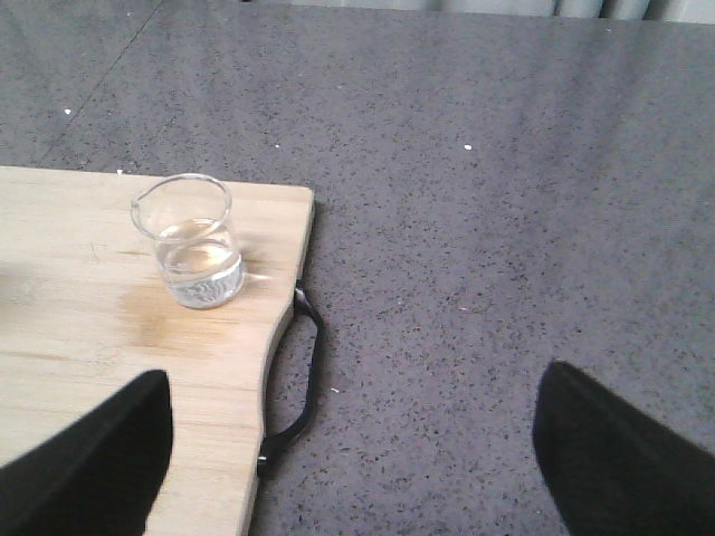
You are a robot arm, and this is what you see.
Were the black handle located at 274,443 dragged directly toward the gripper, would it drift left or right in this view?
Right

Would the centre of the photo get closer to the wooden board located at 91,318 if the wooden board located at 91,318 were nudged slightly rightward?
Yes

